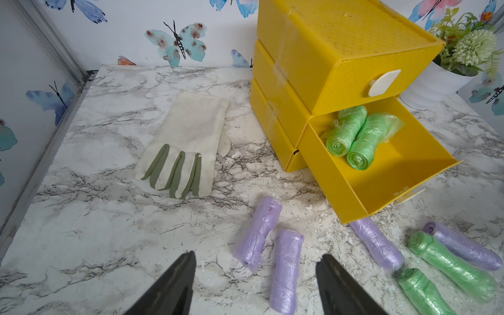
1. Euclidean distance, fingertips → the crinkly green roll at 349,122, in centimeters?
27.3 cm
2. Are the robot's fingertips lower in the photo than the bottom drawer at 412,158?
yes
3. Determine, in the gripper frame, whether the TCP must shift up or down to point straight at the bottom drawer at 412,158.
down
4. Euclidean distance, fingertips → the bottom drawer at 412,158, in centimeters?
35.4 cm
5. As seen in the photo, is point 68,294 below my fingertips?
yes
